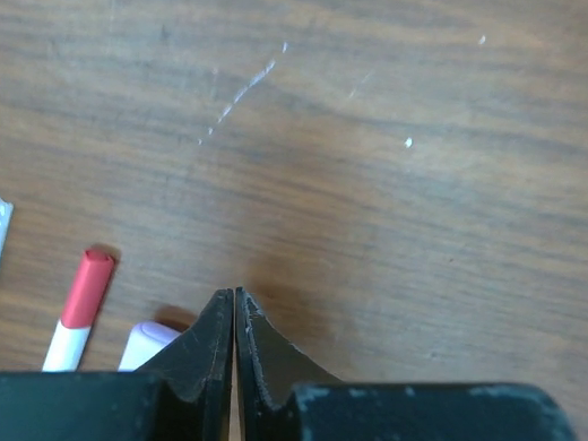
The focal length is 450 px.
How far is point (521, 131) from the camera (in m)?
0.143
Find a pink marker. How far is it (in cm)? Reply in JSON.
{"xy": [95, 269], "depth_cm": 16.6}
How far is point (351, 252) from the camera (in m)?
0.159
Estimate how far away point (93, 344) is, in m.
0.184
